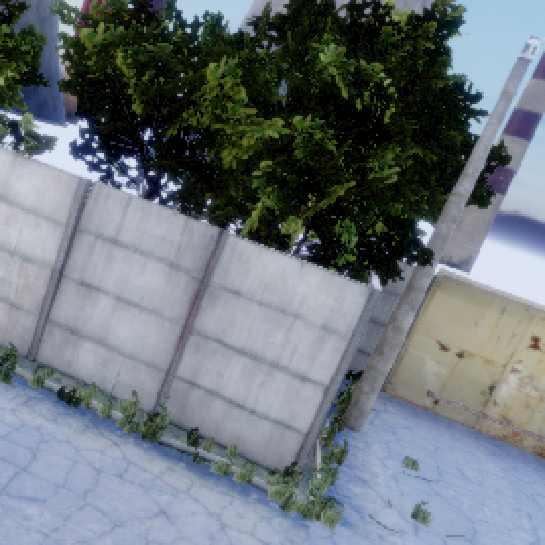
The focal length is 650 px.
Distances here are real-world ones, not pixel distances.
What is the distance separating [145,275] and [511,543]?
28.2ft

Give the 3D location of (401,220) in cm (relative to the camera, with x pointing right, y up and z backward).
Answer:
(235, 93, -1354)

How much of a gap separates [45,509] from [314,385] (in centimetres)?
528

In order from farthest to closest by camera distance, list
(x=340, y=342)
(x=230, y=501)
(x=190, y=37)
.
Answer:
(x=190, y=37)
(x=340, y=342)
(x=230, y=501)

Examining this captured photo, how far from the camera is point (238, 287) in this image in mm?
11565

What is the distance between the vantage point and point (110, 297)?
472 inches

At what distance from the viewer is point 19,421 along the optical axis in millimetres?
9751

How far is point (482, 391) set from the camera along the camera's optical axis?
1988 centimetres

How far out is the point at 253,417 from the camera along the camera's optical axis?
38.7 ft

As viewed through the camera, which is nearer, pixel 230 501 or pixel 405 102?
pixel 230 501

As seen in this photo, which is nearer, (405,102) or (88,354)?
(88,354)

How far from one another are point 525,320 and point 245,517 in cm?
1225

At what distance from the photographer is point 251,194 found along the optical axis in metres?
16.1

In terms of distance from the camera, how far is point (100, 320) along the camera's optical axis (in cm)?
1203

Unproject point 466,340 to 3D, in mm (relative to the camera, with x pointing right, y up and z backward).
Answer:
(5261, -2052, -19770)

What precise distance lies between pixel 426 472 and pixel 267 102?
8.83m

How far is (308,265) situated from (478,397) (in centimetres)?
1066

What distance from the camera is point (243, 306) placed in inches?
456

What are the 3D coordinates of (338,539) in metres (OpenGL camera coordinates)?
(0.99, -4.30, -10.42)

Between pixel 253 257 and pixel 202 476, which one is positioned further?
pixel 253 257

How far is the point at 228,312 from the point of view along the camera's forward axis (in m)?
11.6

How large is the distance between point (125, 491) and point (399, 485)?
260 inches

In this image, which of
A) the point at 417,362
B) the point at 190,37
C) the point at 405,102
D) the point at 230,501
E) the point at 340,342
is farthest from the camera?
the point at 417,362
